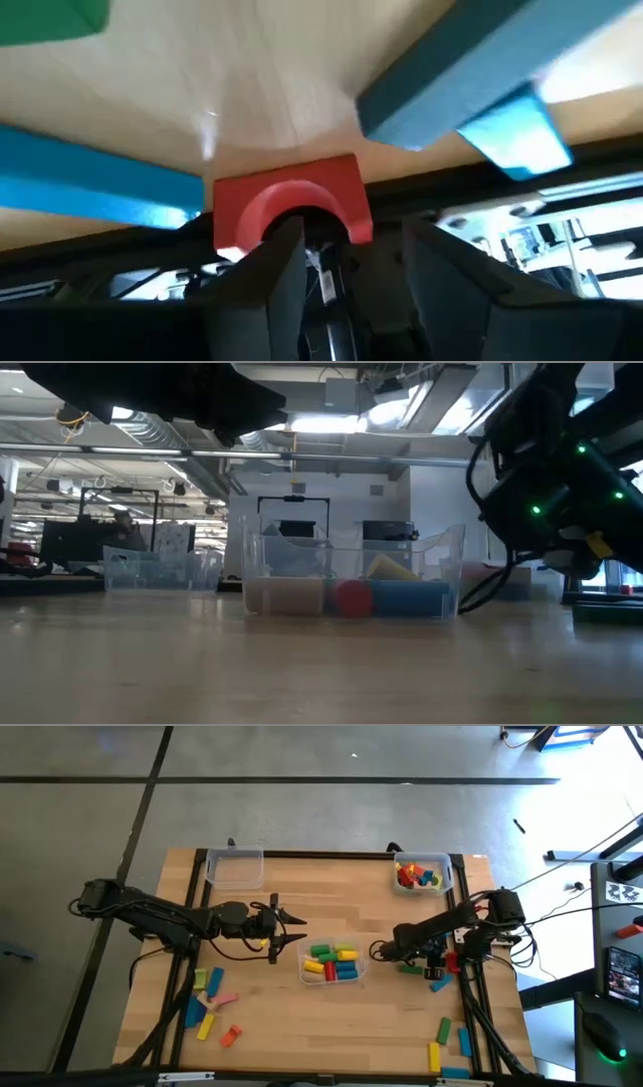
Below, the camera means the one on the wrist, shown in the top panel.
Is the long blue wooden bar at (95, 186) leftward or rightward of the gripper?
Pretty sure it's left.
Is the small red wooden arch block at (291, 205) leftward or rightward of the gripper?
Pretty sure it's left.
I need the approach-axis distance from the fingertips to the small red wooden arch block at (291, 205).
I'd say 0.043 m.
